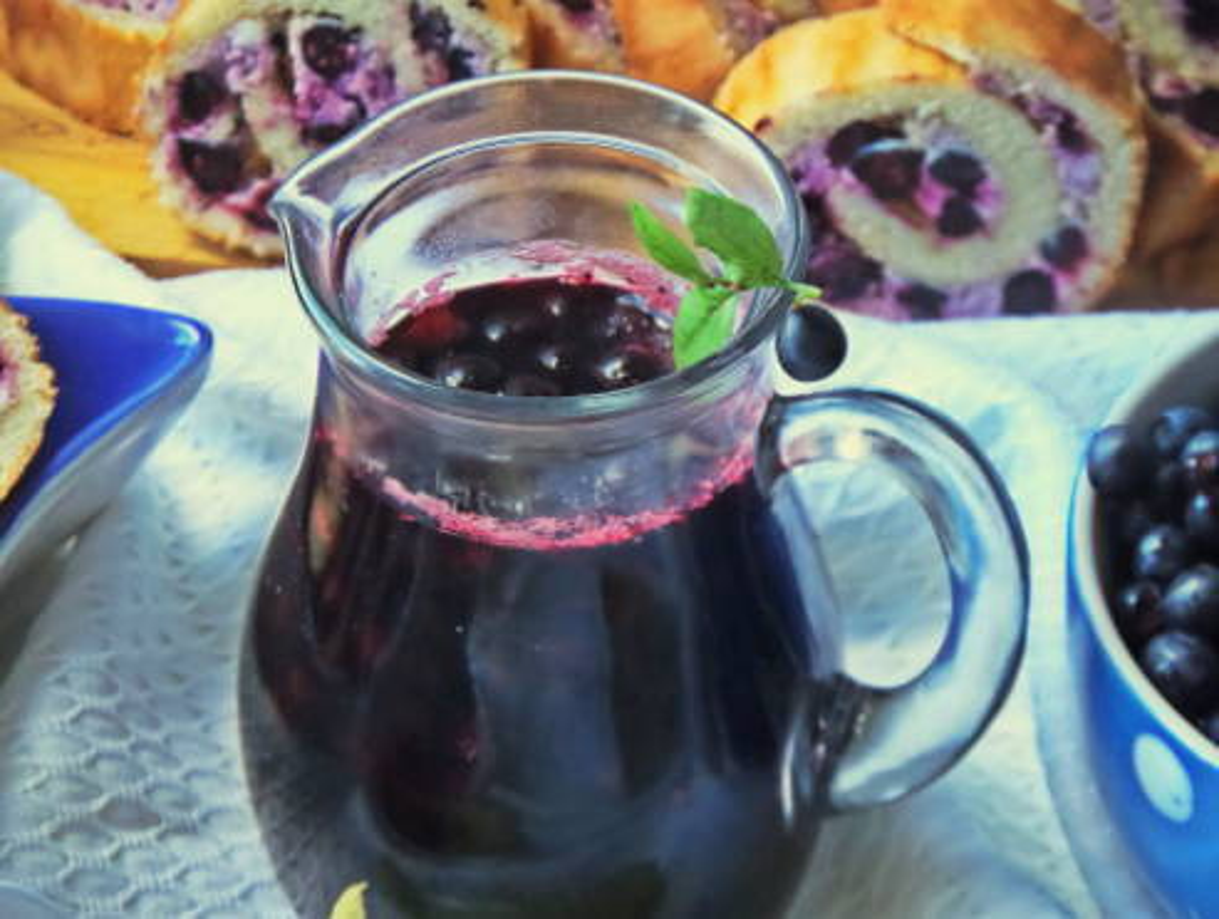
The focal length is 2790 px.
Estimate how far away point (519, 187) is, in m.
0.516
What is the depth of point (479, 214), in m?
0.516
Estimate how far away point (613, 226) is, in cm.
51.8
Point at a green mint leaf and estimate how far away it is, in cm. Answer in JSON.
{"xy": [734, 239], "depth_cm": 45.8}
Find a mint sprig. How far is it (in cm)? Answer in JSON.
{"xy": [734, 266], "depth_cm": 45.9}
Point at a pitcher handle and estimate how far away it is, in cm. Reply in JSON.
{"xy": [969, 558], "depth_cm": 48.3}
